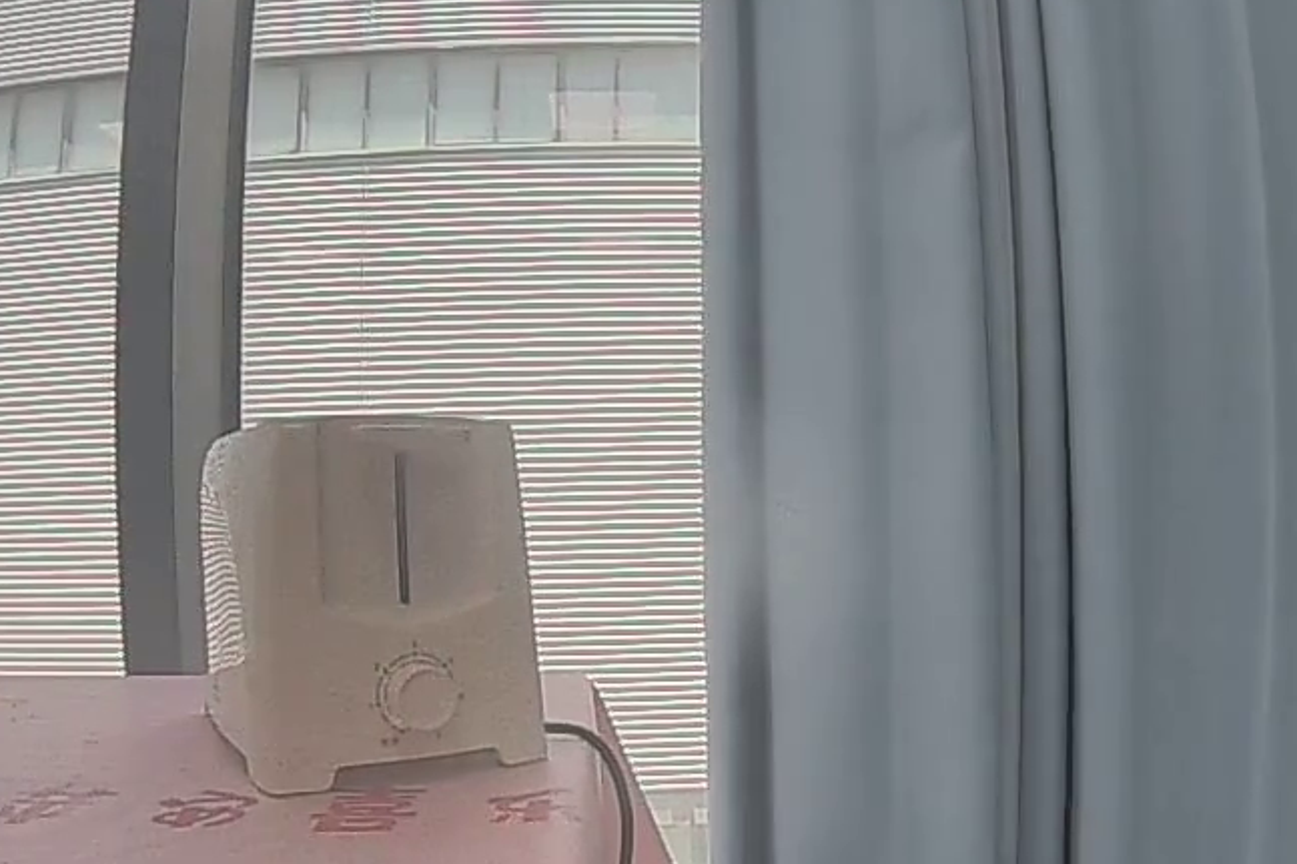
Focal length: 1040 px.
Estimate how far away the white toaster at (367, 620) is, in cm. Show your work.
Physical span ≈ 15.3 cm
Opposite edges: (349, 416), (381, 765)
Span in pixels = √((381 - 349)² + (765 - 416)²) = 350 px
Depth = focal length · physical span / span in pixels = 1040 · 15.3 / 350 = 45.5 cm
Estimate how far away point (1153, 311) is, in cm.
91.3
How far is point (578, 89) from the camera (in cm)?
105.3
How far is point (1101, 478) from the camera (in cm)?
89.8
